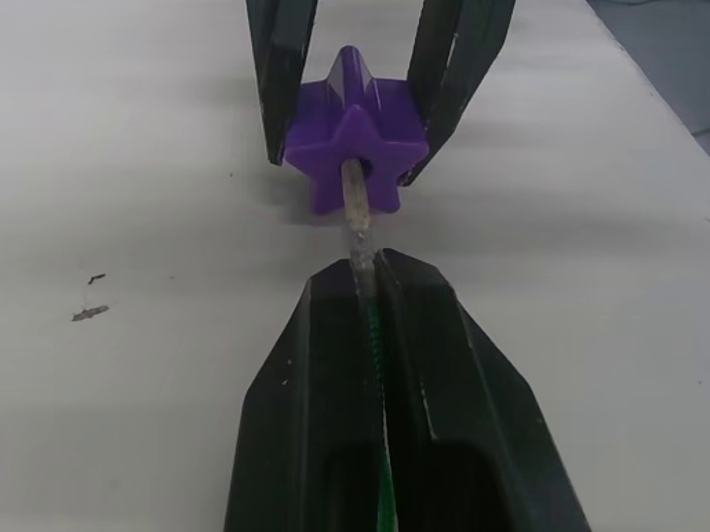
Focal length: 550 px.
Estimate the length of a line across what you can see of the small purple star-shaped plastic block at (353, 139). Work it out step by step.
Actual size ≈ 3.8 cm
Edges: (315, 212), (385, 80)
Apparent size = √((385 − 315)² + (212 − 80)²) = 149 px
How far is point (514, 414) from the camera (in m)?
0.06
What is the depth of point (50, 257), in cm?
12.8
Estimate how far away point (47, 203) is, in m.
0.14
